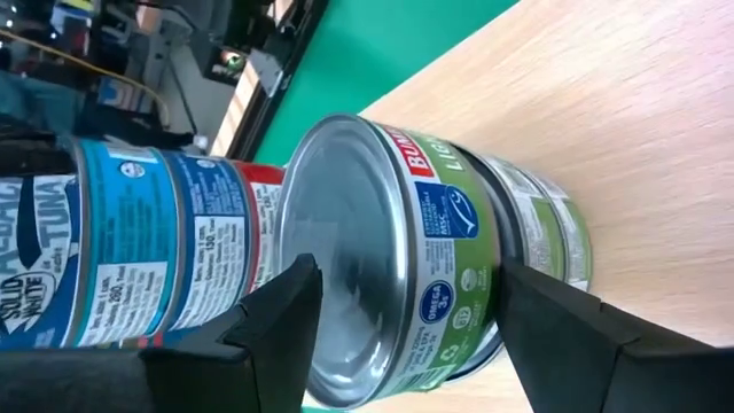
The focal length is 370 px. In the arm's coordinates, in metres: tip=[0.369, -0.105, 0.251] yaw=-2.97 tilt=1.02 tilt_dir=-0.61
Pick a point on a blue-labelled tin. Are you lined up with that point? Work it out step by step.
Blue-labelled tin: at (39, 199)
Where the gripper would land if lowered vertically: (404, 274)
Gap right in the image ~ -0.070 m
Gap up in the image ~ 0.022 m
Image right, in the arm's axes = (cos(yaw), sin(yaw)) = (cos(-2.97), sin(-2.97)) = (-0.985, -0.171)
Image up, in the arm's axes = (-sin(yaw), cos(yaw)) = (0.171, -0.985)
Move = gap right * image right + gap up * image up = -0.070 * (-0.985, -0.171) + 0.022 * (0.171, -0.985) = (0.073, -0.010) m
Target = tip + move = (0.369, -0.105) + (0.073, -0.010) = (0.442, -0.115) m
Length of the move = sqrt(0.073**2 + (-0.010)**2) = 0.074 m
Lined up (within 0.02 m)? 0.074 >= 0.02, so no
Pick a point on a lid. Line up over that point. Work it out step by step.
Lid: at (342, 212)
Where the gripper would land if lowered vertically: (404, 274)
Gap right in the image ~ -0.006 m
Gap up in the image ~ 0.017 m
Image right, in the arm's axes = (cos(yaw), sin(yaw)) = (cos(-2.97), sin(-2.97)) = (-0.985, -0.171)
Image up, in the arm's axes = (-sin(yaw), cos(yaw)) = (0.171, -0.985)
Move = gap right * image right + gap up * image up = -0.006 * (-0.985, -0.171) + 0.017 * (0.171, -0.985) = (0.009, -0.016) m
Target = tip + move = (0.369, -0.105) + (0.009, -0.016) = (0.378, -0.121) m
Length of the move = sqrt(0.009**2 + (-0.016)**2) = 0.018 m
Lined up before the move (within 0.02 m)? 0.018 < 0.02, so yes
